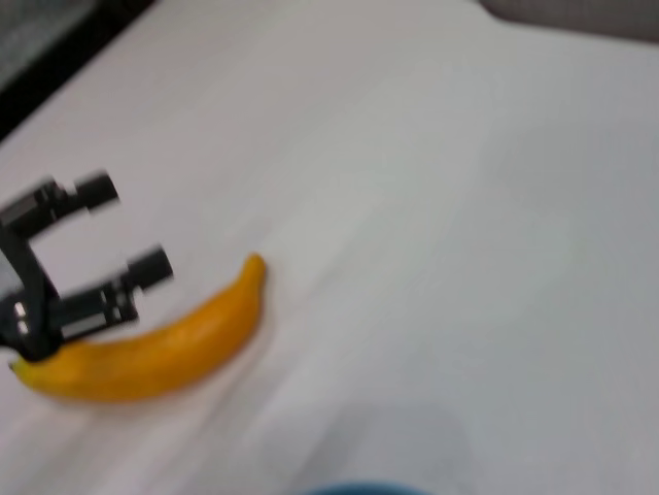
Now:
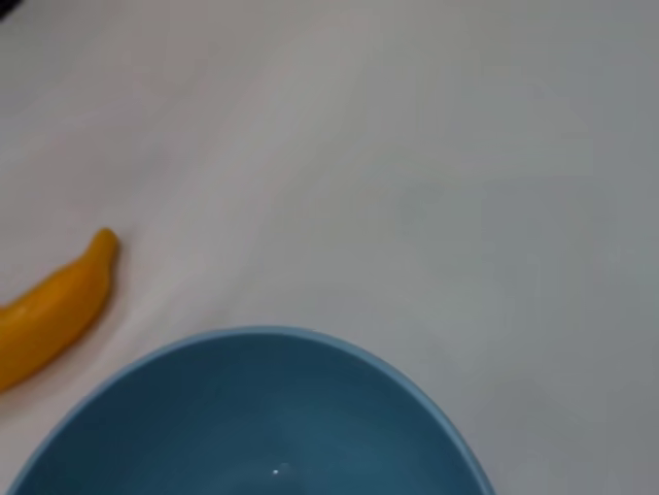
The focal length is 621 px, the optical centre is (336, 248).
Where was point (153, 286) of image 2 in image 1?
[297, 315]
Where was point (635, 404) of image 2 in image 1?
out of view
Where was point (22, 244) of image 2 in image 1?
[174, 251]
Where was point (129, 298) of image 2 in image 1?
[274, 324]
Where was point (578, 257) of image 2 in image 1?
out of view
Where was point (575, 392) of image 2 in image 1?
out of view
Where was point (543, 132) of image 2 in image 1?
out of view
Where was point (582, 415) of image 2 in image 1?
out of view
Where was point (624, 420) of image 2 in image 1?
out of view
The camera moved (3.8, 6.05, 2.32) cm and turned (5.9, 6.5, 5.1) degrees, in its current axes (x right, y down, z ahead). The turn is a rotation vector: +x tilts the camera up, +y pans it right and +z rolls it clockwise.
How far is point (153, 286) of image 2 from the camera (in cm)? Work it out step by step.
In image 1: (297, 315)
Lens distortion: small
Corrected for the turn = (297, 315) rotated by (-5.9, -6.5, -5.1) degrees = (233, 389)
Disparity in y = 389 − 286 = 103 px
Pixels from centre = 389 − 248 = 141 px
Depth = (focal length × move down − pixels from centre × move ahead) / disparity = (621 × 6.05 − 141 × 2.32) / 103 = (3757.05 − 327.12) / 103 = 3429.93 / 103 = 33.3 cm
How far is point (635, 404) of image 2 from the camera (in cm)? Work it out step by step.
In image 1: out of view, so can't triangulate
Depth by eye ≈ 21.5 cm
